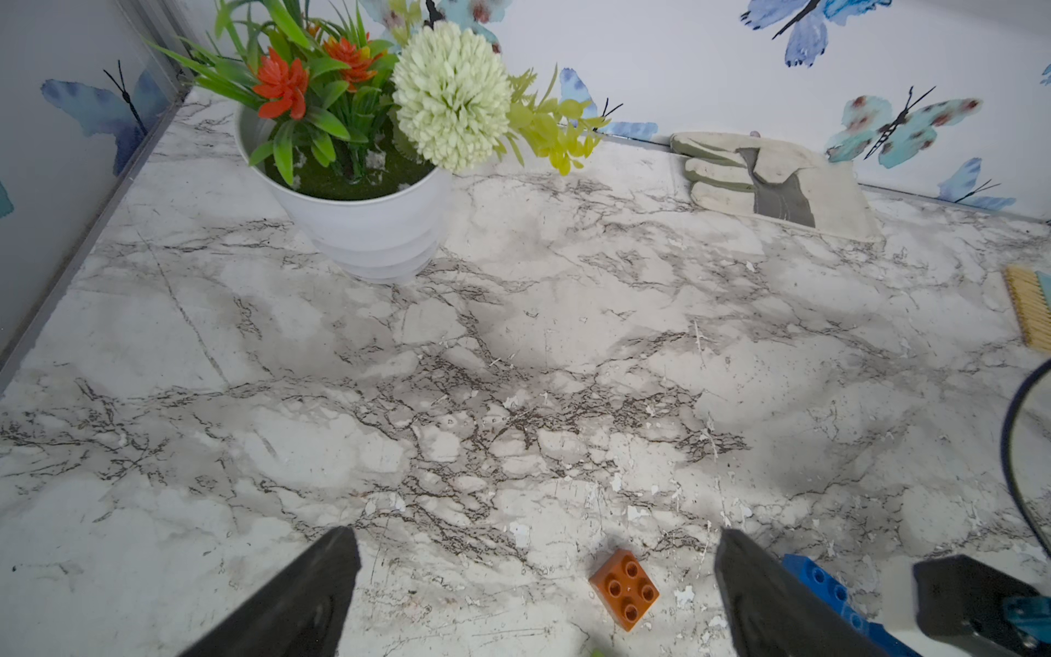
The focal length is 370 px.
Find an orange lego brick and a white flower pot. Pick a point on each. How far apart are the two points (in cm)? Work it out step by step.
Orange lego brick: pixel (629, 594), depth ≈ 24.0 cm
White flower pot: pixel (381, 236), depth ≈ 24.1 cm
Offset in the image plane ≈ 27.2 cm
Depth offset = 24.1 − 24.0 = 0.1 cm
Total distance = √(offset in the image plane² + depth offset²) = √(27.2² + 0.1²) = 27.2 cm
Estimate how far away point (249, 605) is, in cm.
6.9
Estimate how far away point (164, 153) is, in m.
0.34
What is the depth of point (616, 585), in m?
0.24
